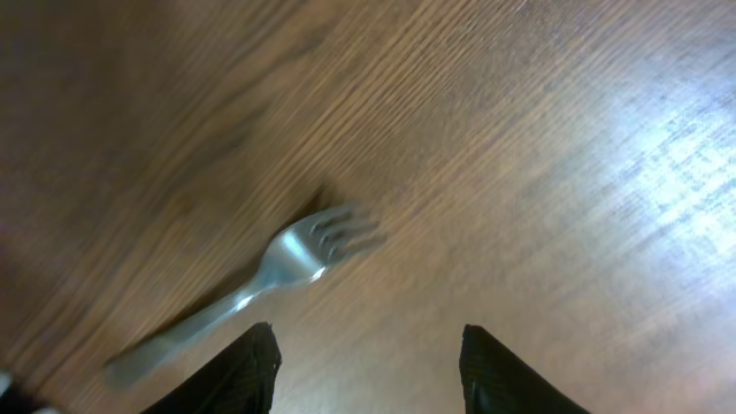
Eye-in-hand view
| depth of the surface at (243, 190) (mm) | 168 |
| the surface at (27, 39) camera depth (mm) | 158 |
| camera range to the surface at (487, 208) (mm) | 158 |
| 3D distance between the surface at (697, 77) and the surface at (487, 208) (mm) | 87 |
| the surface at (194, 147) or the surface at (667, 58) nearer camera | surface at (667, 58) |
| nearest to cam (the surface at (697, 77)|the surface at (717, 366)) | surface at (697, 77) |
